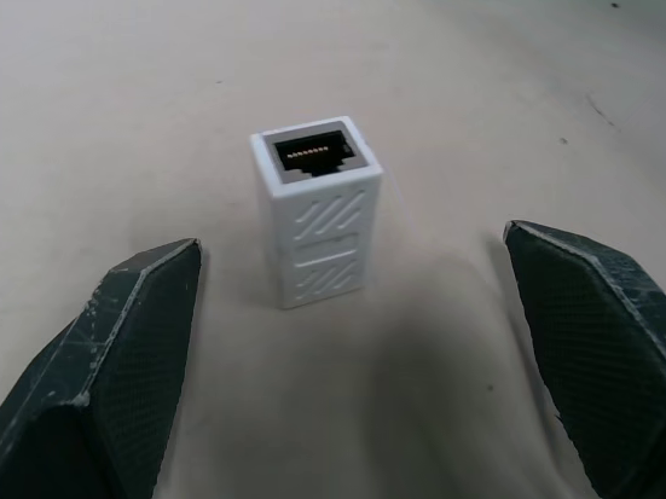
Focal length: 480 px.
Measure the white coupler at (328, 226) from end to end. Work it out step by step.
True size ≈ 3.7 cm
Edges: (309, 123), (341, 294)
Apparent size = √((341 - 309)² + (294 - 123)²) = 174 px
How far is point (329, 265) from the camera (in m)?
0.095
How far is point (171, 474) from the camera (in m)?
0.080
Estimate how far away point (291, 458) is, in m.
0.082
